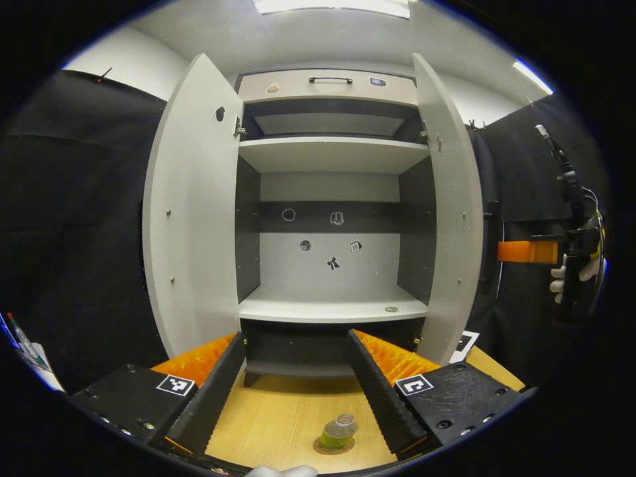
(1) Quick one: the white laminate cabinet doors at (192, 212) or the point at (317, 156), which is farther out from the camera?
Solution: point at (317, 156)
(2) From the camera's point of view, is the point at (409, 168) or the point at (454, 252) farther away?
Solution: point at (409, 168)
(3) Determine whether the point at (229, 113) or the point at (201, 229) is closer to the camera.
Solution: point at (201, 229)
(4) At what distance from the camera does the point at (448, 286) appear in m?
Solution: 0.366
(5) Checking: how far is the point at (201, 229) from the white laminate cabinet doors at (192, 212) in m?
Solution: 0.039
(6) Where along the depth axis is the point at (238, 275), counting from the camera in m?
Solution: 0.494
